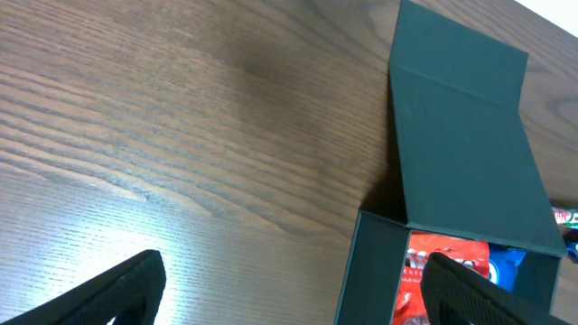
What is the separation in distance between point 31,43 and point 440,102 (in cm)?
38.6

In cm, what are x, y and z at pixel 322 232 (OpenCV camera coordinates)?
(3.3, 7.3, 30.9)

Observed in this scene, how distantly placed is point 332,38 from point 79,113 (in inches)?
9.63

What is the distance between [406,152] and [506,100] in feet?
0.680

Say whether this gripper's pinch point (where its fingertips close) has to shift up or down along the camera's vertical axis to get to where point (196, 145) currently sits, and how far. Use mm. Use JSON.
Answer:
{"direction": "up", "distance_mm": 49}

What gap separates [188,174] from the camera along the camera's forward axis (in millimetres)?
269

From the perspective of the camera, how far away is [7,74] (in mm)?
227

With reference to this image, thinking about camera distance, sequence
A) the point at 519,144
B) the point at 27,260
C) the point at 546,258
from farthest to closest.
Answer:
1. the point at 519,144
2. the point at 546,258
3. the point at 27,260

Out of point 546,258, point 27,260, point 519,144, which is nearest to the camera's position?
point 27,260

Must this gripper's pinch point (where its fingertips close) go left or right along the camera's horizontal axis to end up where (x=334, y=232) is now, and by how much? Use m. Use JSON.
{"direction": "right", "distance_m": 0.047}

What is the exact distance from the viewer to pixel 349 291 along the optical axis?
1.007 ft

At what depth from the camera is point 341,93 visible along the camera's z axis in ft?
1.016

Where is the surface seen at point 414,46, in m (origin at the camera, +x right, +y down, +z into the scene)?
(0.140, -0.133, 0.333)

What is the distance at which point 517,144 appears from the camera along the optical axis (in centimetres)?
34.8

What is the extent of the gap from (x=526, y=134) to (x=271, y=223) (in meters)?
0.336

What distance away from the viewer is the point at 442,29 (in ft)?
1.126

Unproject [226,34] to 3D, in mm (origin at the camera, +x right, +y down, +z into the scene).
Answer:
(-61, -120, 274)

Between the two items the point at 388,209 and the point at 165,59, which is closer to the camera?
the point at 165,59

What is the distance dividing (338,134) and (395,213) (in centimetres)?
11.3

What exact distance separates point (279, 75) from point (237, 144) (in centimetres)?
8.0

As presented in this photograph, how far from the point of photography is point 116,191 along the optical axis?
0.252 meters

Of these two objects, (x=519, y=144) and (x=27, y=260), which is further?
(x=519, y=144)

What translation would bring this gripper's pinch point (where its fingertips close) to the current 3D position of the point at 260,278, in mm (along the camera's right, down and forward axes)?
(-30, 82, 197)

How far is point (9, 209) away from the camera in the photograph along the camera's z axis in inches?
9.08

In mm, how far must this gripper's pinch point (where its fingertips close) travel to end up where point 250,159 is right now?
197

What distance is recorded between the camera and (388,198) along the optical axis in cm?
33.1

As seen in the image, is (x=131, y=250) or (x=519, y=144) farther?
(x=519, y=144)
